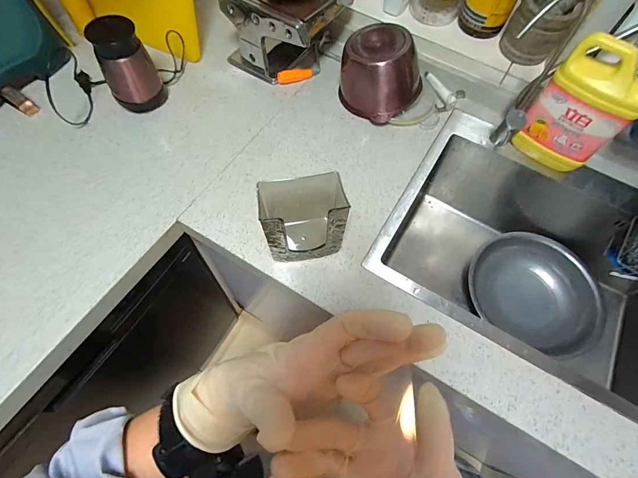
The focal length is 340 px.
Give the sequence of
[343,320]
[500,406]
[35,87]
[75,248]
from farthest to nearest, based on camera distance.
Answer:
[35,87], [75,248], [500,406], [343,320]

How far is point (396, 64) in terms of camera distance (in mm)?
653

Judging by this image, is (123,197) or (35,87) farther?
(35,87)

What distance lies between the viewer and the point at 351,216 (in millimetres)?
610

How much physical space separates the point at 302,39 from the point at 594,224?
0.772 metres

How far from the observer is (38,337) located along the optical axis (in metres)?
0.496

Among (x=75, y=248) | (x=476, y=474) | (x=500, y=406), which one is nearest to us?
(x=500, y=406)

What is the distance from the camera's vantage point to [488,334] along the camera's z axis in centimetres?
53.2

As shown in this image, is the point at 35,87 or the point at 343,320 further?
the point at 35,87

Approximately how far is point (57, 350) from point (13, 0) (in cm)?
65.9

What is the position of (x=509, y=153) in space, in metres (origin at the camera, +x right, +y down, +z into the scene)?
(0.411, -0.186, 0.725)

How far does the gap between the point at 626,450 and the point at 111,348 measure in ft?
2.787

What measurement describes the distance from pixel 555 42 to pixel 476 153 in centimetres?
23.9

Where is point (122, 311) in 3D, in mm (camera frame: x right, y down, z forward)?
(-358, 132, 612)

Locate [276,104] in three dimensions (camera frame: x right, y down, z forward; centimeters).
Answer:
(-9.4, -29.3, 73.4)

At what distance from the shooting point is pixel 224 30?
0.806 meters

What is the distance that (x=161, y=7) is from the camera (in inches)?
27.26

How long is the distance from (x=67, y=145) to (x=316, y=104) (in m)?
0.501

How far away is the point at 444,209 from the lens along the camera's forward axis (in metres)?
0.894

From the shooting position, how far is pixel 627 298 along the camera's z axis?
32.59 inches

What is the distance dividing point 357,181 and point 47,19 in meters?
0.747

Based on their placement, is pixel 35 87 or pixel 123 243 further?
pixel 35 87

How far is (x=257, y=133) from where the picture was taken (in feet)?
2.274
